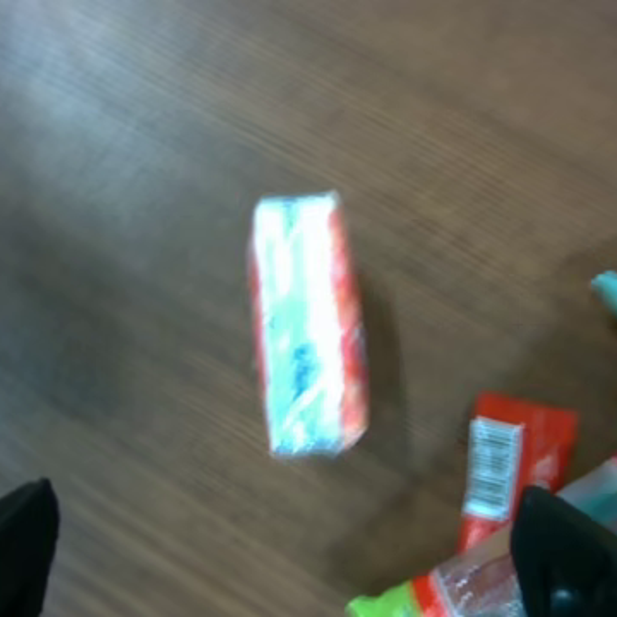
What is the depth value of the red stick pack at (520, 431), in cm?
20 cm
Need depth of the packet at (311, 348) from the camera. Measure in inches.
6 in
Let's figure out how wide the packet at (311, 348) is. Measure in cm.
3 cm
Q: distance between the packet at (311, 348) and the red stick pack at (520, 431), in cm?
9 cm
